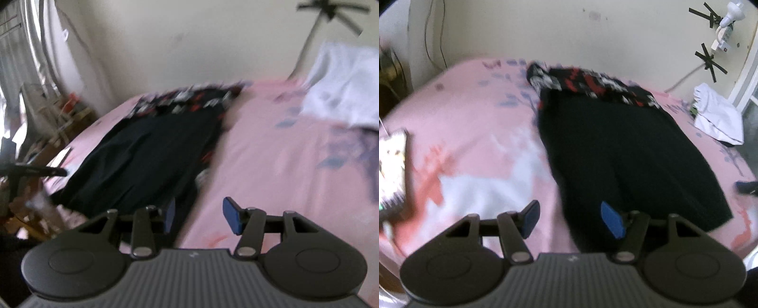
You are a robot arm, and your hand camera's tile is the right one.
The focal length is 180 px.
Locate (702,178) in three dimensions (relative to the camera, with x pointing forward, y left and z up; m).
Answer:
(0.260, -0.239, -0.030)

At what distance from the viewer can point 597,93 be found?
1.221ft

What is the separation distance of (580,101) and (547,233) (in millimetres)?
264

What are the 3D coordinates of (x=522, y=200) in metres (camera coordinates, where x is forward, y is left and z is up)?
(0.179, 0.053, -0.040)

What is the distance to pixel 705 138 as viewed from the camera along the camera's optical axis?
1.440ft

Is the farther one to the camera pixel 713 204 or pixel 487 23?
pixel 487 23

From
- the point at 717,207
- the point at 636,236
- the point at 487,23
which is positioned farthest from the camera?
the point at 487,23

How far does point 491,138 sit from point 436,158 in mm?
85

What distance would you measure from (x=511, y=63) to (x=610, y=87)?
32.5 centimetres

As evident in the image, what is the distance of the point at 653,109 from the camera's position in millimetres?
413

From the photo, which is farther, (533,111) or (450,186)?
(533,111)

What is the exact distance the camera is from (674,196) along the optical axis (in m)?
0.22

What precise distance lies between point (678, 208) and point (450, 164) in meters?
0.30

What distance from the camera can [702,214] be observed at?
8.01 inches

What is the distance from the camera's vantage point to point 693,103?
0.53 meters

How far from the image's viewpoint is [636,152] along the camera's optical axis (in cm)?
26.7

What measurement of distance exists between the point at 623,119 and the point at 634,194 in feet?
0.58

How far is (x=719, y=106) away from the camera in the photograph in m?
0.45

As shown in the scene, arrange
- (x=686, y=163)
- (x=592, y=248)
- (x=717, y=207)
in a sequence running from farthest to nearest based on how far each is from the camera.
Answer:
1. (x=686, y=163)
2. (x=717, y=207)
3. (x=592, y=248)

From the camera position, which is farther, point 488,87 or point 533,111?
point 488,87

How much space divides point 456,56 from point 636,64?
2.117 feet

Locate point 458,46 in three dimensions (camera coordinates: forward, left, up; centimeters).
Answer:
(41.7, 40.2, 40.8)

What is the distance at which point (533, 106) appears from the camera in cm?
30.7
